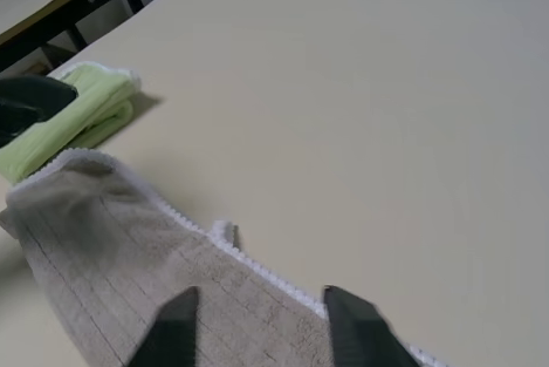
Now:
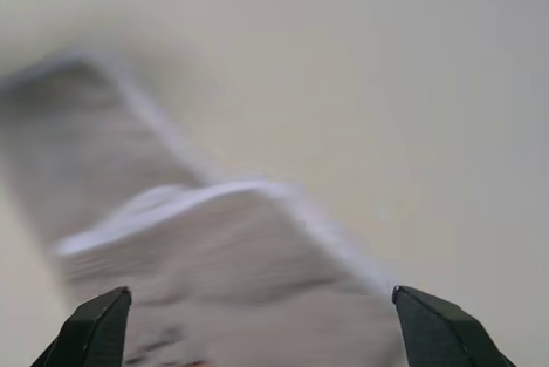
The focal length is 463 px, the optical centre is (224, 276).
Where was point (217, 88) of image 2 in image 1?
[212, 198]
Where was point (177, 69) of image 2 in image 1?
[177, 188]
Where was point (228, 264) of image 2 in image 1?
[233, 351]
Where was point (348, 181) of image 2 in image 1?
[338, 261]
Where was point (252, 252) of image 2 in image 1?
[254, 337]
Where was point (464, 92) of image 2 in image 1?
[432, 172]
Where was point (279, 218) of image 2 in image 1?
[277, 302]
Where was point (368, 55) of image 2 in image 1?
[342, 155]
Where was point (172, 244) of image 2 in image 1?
hidden
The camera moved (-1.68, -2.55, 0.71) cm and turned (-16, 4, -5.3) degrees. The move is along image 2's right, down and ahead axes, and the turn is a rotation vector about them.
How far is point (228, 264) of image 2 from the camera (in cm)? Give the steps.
Match in image 1: (233, 351)
Lens distortion: small
Corrected for the turn = (233, 351) rotated by (16, -4, 5.3) degrees = (200, 220)
Disparity in y = 220 - 264 = -44 px
Pixels from centre = 220 - 276 = -56 px
Depth = (focal length * move down - pixels from centre * move ahead) / disparity = (463 * (-2.55) - (-56) * 0.71) / (-44) = (-1180.65 - (-39.76)) / (-44) = -1140.89 / (-44) = 25.9 cm
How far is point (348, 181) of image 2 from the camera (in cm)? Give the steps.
Match in image 1: (338, 261)
Lens distortion: small
Corrected for the turn = (338, 261) rotated by (16, -4, 5.3) degrees = (316, 138)
Disparity in y = 138 - 181 = -43 px
Pixels from centre = 138 - 276 = -138 px
Depth = (focal length * move down - pixels from centre * move ahead) / disparity = (463 * (-2.55) - (-138) * 0.71) / (-43) = (-1180.65 - (-97.98)) / (-43) = -1082.67 / (-43) = 25.2 cm
